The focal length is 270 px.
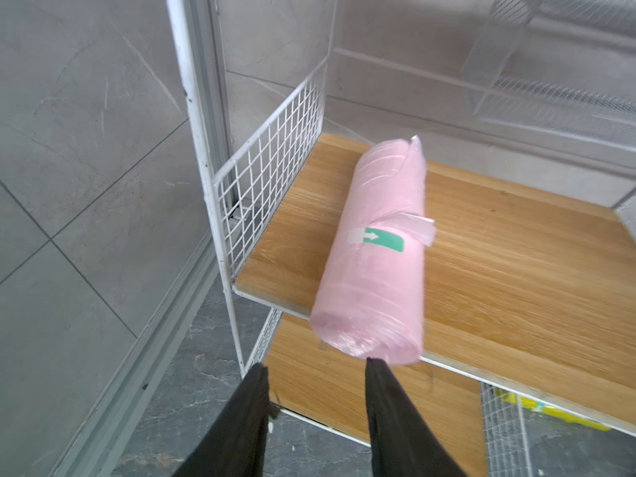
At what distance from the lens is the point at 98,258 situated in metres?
0.303

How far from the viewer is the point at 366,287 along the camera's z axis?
121mm

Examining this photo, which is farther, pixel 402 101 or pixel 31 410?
pixel 402 101

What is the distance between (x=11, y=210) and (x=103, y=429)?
0.828 ft

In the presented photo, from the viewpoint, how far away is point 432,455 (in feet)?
0.195

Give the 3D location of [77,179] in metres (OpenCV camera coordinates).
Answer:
(-0.233, -0.054, 0.256)

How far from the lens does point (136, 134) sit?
0.310 meters

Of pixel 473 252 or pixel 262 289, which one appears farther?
pixel 473 252

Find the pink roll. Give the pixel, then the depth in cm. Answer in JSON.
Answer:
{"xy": [378, 255], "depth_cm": 12.8}

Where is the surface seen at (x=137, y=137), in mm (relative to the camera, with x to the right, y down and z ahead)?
(-215, -113, 313)

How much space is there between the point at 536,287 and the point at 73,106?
398 millimetres

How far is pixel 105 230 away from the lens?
0.303m

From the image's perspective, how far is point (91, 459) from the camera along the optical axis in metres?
0.300

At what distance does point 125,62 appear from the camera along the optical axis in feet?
0.897

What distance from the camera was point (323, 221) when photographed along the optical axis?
20.1 centimetres

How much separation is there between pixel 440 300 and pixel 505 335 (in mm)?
39

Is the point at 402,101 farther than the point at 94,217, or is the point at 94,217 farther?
the point at 402,101

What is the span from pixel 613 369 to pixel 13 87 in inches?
16.95
